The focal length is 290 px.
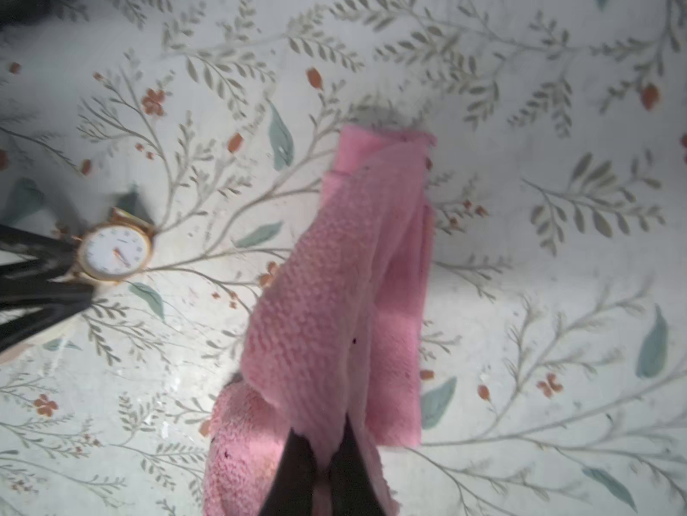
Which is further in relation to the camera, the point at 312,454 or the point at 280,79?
the point at 280,79

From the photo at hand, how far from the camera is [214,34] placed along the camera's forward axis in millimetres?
141

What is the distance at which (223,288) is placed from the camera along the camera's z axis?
0.510 ft

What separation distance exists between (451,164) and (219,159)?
0.389 feet

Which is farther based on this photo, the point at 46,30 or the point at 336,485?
the point at 46,30

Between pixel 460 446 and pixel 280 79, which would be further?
pixel 460 446

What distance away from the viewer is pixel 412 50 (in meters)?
0.14

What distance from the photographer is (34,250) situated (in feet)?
0.41

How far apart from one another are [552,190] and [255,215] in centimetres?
14.9

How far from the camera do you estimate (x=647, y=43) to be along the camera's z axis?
139 mm

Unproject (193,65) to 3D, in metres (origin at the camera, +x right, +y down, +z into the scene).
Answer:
(-0.078, -0.093, 0.143)

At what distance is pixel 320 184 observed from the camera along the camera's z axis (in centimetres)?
14.8

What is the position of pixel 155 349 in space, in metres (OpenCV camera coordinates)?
(-0.108, 0.049, 0.160)

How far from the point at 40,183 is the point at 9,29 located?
7.6cm

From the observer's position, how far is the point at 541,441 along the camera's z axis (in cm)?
16.2

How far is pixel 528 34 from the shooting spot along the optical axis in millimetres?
139

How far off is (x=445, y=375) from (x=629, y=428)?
0.10 m

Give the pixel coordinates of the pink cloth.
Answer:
(327, 290)
